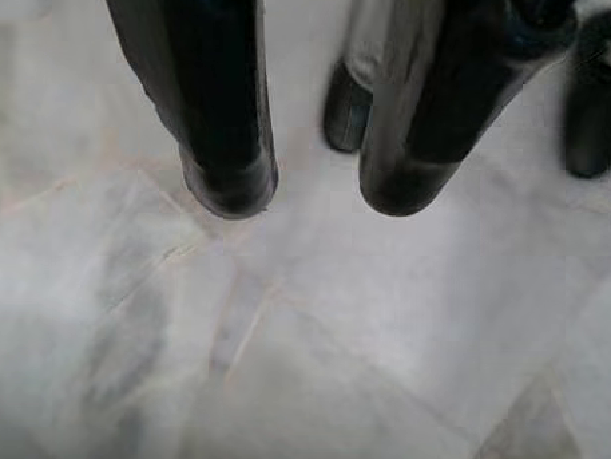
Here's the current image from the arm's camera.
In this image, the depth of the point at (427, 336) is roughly 0.632 m.
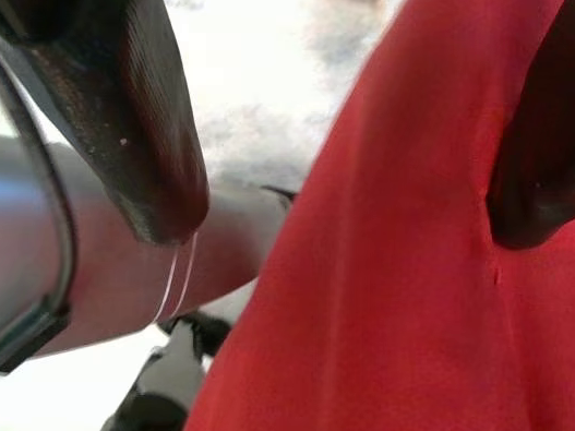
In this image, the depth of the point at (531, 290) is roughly 0.085 m.
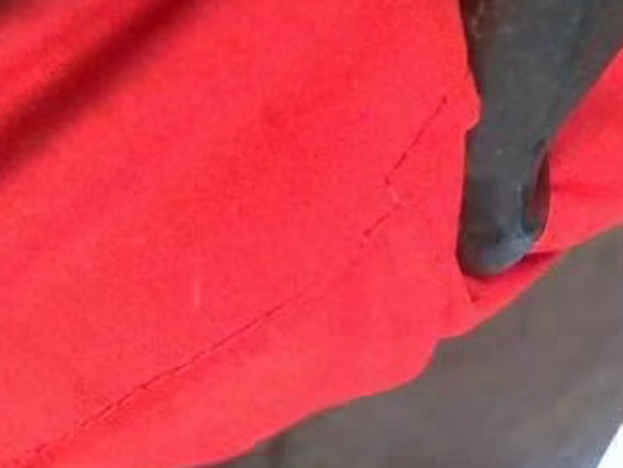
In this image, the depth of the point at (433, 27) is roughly 0.061 m.
